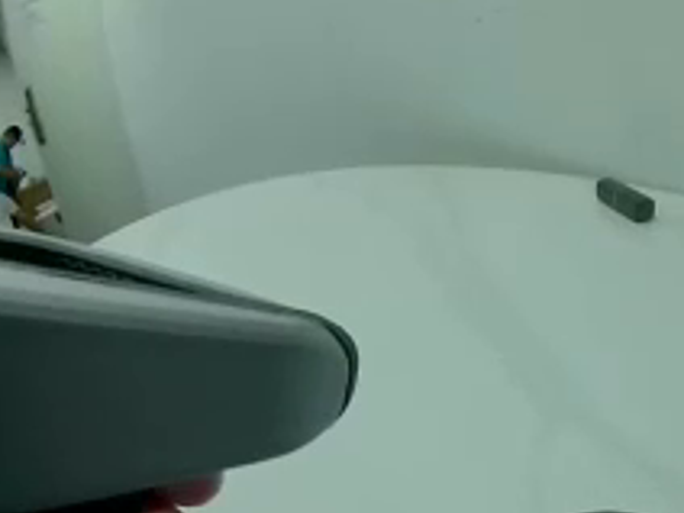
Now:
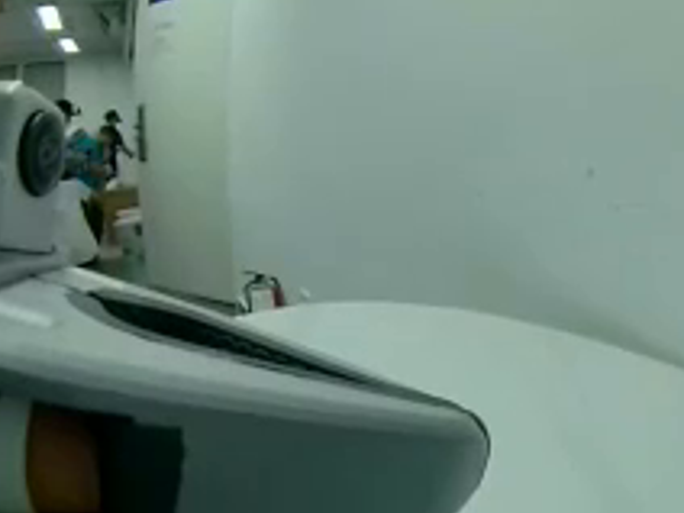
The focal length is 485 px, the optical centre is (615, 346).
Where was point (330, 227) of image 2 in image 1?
[223, 136]
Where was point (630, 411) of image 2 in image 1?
[507, 216]
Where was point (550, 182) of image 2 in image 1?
[410, 10]
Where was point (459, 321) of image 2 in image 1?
[335, 174]
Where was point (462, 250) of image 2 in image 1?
[343, 112]
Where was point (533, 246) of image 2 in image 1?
[407, 85]
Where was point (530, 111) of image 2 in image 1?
out of view
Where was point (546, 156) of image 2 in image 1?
out of view
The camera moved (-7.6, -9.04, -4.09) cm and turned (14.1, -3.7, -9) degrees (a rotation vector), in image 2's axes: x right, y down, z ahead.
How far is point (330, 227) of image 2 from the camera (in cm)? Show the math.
Match in image 1: (223, 136)
Lens distortion: too large to triangulate
Depth ≈ 124.9 cm
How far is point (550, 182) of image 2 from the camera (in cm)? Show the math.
Match in image 1: (410, 10)
Lens distortion: too large to triangulate
Depth ≈ 70.5 cm
